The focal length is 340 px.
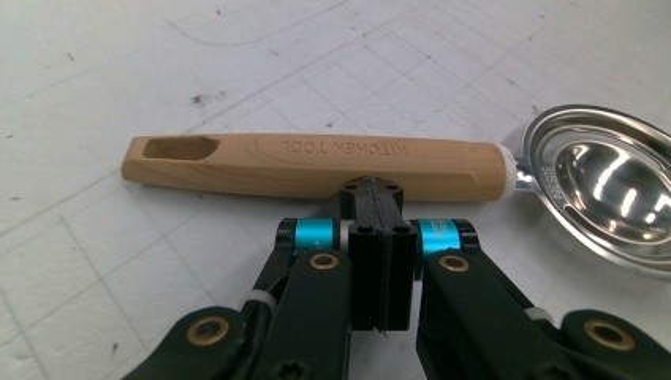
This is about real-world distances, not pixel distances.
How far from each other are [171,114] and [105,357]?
0.272 ft

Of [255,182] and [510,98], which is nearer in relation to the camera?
[255,182]

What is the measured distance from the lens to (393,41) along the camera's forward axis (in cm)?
16.8

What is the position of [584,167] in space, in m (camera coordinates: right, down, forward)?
(0.098, -0.009, 0.134)

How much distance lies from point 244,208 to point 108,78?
3.20 inches

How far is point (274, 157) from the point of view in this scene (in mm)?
106

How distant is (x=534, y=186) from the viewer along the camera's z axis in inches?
4.74

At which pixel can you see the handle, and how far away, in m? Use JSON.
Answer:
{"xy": [312, 165], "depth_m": 0.107}

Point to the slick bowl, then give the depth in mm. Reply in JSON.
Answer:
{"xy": [608, 182], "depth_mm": 133}

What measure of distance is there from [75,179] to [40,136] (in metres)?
0.02

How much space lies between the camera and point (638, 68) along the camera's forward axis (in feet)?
0.59

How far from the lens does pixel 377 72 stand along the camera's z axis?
0.16 metres

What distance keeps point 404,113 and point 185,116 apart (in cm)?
8.7

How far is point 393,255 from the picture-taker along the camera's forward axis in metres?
0.07

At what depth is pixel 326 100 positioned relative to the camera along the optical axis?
14.3cm

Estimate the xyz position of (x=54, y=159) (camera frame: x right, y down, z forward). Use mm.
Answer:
(-94, -10, 114)

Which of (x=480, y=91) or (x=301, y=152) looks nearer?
(x=301, y=152)

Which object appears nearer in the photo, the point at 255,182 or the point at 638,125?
the point at 255,182

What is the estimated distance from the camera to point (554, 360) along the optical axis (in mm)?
44
